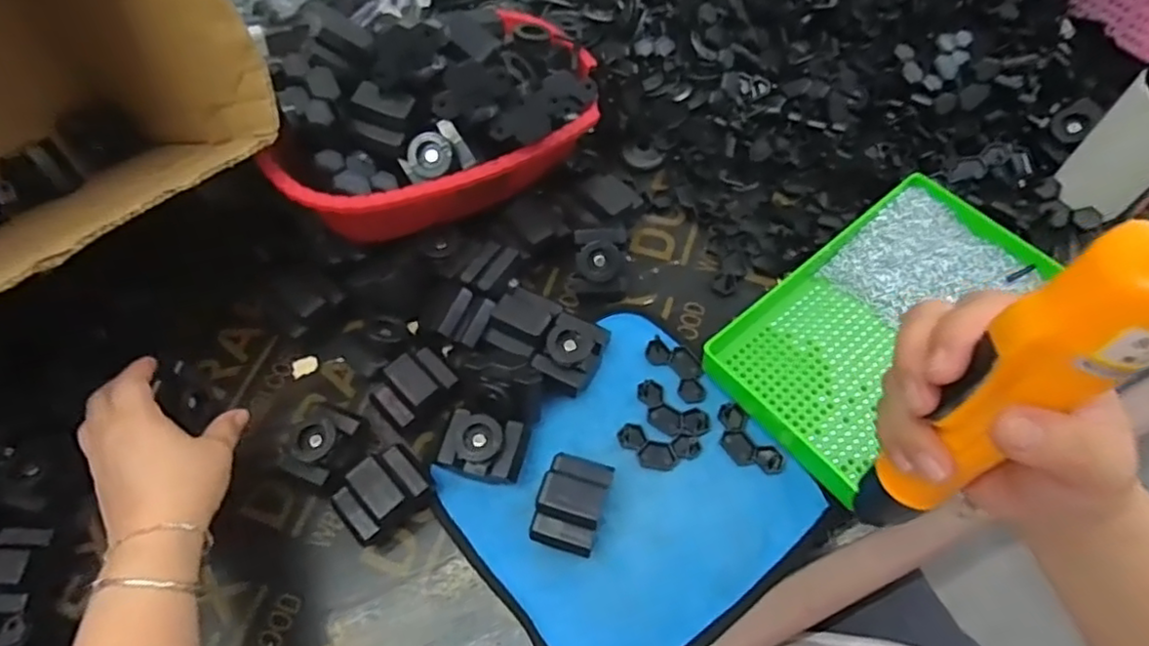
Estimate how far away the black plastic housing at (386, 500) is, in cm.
43.1
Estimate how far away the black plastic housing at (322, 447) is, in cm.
44.9
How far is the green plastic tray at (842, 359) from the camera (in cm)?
47.3
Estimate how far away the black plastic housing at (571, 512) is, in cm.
41.7
